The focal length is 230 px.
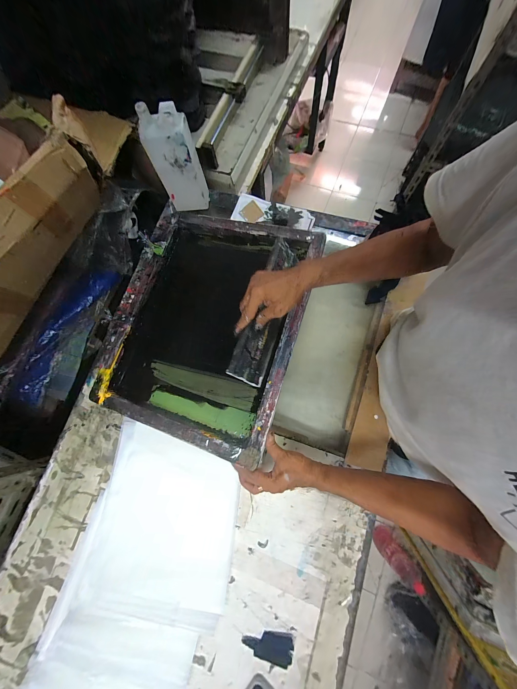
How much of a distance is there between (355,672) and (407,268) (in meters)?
1.651

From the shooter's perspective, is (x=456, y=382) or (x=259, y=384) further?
(x=259, y=384)

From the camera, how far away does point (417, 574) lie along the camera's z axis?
2.590 ft

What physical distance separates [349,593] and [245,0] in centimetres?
144.2

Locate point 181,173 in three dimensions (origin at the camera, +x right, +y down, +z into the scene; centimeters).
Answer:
(-17.6, -39.5, 52.1)

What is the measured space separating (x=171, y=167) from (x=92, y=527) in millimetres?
801

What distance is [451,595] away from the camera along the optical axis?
2.350ft

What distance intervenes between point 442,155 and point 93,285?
1.578m

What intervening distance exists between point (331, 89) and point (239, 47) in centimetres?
69.8

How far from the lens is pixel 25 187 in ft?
1.116

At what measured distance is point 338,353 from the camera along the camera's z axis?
0.571 metres

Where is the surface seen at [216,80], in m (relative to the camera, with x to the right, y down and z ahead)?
(-0.116, -0.737, 0.630)

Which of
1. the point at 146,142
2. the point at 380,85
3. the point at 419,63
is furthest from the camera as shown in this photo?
the point at 380,85

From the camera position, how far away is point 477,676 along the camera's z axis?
1.967 ft

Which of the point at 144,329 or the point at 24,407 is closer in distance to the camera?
the point at 144,329

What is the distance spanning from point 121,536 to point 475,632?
1.021 m

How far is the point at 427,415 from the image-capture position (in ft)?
0.811

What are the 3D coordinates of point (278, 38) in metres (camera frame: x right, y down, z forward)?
(0.063, -0.953, 0.704)

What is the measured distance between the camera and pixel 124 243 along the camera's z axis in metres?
0.676

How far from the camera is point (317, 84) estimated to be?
1.050m

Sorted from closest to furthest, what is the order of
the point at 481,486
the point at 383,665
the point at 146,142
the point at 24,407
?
the point at 481,486 → the point at 146,142 → the point at 24,407 → the point at 383,665

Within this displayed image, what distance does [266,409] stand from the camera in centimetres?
42.6
